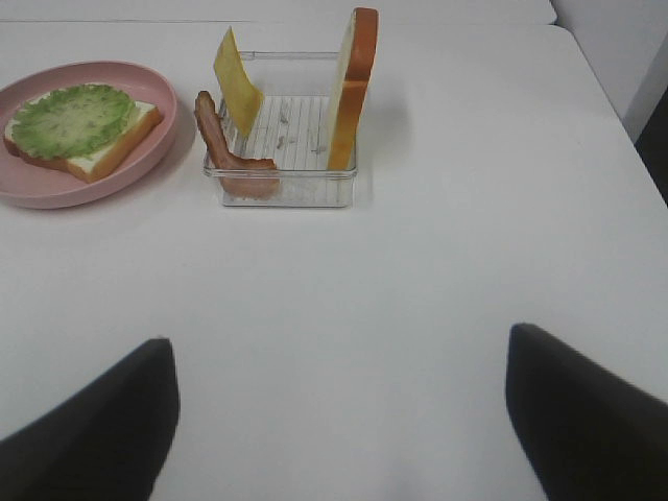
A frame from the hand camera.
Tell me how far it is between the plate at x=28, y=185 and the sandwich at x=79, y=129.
2.7 inches
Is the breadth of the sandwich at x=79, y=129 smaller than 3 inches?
nope
